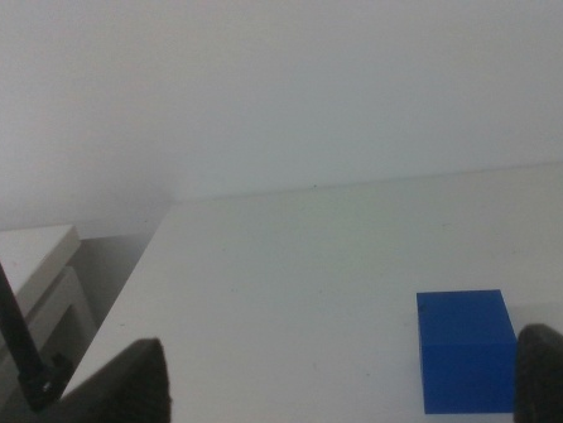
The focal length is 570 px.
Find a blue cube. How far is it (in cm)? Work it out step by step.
Pixel: (465, 347)
Edges: (465, 290), (470, 413)
Span in the image = sqrt((470 - 465)^2 + (413 - 290)^2) = 123 px
Real span ≈ 7.0 cm
Distance = focal length * real span / span in the image = 570 * 7.0 / 123 = 32.4 cm
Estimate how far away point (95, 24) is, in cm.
57.3
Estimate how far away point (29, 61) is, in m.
0.591
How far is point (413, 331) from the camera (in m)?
0.406
